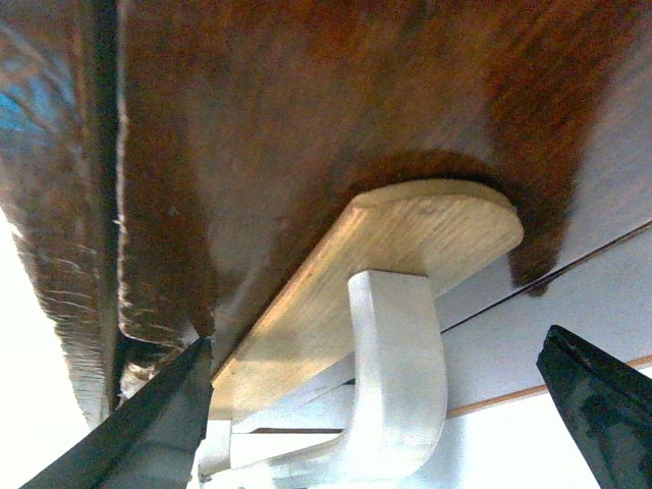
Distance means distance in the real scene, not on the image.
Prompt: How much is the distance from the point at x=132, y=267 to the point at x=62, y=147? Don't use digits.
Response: three centimetres

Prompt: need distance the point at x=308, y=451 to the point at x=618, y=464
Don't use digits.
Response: six centimetres

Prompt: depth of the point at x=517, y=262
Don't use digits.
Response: eight centimetres

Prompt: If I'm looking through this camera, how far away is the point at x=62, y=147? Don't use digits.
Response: five centimetres

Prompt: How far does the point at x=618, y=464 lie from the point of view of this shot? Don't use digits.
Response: eight centimetres

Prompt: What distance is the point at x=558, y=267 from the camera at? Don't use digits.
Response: eight centimetres

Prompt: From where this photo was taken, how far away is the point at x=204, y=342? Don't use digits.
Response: nine centimetres

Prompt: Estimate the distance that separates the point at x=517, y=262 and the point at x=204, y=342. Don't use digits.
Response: seven centimetres

